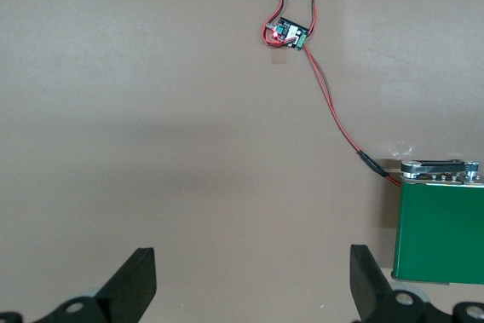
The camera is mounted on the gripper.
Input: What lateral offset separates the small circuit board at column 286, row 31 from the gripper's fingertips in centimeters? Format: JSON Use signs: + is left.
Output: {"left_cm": -2.7}
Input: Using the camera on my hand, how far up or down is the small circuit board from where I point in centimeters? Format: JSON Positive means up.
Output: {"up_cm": 18.1}
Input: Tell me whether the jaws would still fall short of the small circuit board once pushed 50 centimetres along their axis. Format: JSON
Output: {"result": false}
